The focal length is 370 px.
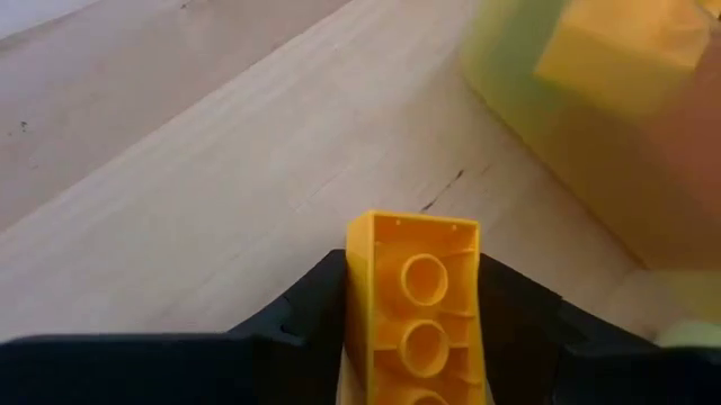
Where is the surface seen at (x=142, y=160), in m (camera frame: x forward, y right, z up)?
(0.107, -0.066, 0.014)

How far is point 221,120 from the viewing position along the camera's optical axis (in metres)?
0.11

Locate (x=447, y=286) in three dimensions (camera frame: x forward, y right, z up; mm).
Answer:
(91, 21, -20)

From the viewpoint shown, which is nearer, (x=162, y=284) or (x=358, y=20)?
(x=162, y=284)

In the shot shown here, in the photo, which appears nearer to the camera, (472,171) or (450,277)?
(450,277)

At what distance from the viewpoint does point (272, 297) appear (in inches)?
4.16

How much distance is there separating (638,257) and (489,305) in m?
0.08

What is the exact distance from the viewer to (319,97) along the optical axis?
4.75 inches

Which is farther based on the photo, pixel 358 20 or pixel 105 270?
pixel 358 20

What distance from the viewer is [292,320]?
65mm

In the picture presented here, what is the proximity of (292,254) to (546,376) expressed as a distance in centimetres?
7.2

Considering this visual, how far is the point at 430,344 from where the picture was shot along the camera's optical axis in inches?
3.37

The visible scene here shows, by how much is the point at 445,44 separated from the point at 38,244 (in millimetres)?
142

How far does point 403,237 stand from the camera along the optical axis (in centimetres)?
9.2

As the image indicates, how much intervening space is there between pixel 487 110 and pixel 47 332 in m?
0.15

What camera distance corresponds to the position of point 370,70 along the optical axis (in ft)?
0.41

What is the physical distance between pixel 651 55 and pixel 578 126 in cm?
2.9

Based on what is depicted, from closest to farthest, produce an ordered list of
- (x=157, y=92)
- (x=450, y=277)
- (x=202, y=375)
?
(x=202, y=375)
(x=450, y=277)
(x=157, y=92)

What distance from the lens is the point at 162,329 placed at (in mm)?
99

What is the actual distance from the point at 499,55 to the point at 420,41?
0.104ft

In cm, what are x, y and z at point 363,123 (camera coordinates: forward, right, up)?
(12.1, 0.0, 2.8)

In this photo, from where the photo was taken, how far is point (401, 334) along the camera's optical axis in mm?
84

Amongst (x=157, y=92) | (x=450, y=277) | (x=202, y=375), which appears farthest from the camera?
(x=157, y=92)
